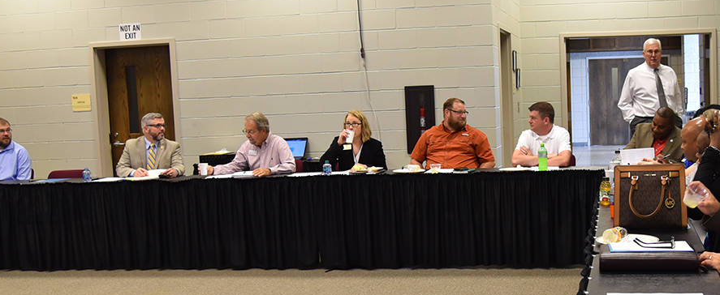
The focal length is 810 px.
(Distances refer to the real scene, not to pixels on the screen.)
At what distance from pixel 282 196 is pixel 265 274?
551 millimetres

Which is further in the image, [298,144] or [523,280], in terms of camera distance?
[298,144]

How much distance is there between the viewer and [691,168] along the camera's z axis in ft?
12.8

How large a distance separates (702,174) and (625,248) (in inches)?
38.6

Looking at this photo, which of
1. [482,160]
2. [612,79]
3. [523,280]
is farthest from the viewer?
[612,79]

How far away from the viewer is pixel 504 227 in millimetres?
5363

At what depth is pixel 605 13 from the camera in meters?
8.81

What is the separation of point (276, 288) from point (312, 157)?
2790mm

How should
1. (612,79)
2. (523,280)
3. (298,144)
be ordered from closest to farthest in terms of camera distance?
(523,280), (298,144), (612,79)

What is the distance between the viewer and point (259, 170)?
576cm

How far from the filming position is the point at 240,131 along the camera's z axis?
788cm

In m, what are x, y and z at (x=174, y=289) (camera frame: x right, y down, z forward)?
(-1.21, 0.93, 5.21)

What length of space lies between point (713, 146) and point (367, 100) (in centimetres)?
448

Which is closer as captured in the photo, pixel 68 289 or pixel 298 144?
pixel 68 289

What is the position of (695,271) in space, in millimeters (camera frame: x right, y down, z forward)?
(1014, 375, 2441)

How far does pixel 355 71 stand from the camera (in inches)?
299

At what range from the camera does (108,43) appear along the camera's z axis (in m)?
8.01

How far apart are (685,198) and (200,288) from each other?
3220 millimetres

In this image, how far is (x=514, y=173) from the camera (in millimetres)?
5279

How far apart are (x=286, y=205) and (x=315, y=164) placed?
1806 millimetres

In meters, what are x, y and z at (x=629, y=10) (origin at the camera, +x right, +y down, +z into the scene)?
(2.90, -1.48, 8.76)

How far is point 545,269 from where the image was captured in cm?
533

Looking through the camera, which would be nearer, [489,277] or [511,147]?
[489,277]
